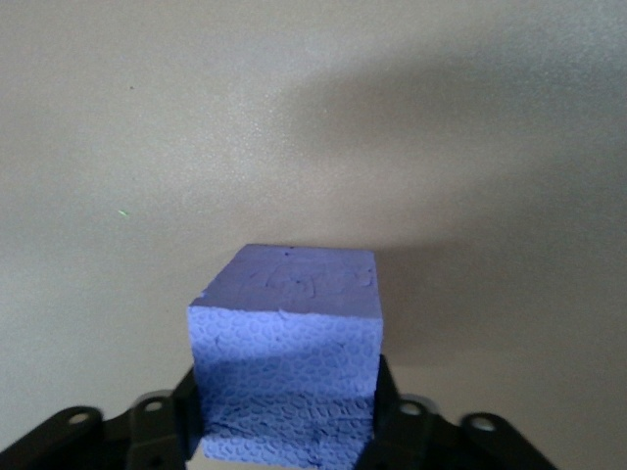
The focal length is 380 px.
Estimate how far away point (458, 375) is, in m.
0.178
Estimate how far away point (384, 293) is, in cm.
17.2
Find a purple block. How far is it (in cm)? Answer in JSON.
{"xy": [286, 325], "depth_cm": 11.4}
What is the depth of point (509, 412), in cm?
18.0
